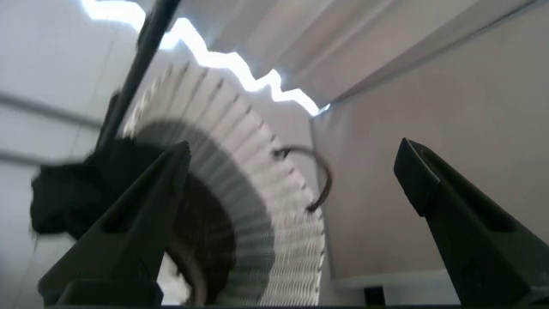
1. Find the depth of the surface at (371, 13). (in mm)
945 mm.
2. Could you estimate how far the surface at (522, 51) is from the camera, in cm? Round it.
83 cm.
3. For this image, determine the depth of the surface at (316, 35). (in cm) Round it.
103 cm.
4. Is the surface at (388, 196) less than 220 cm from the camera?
Yep.
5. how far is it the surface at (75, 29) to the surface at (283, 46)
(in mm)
689 mm.
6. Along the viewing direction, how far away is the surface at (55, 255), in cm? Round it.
62 cm.
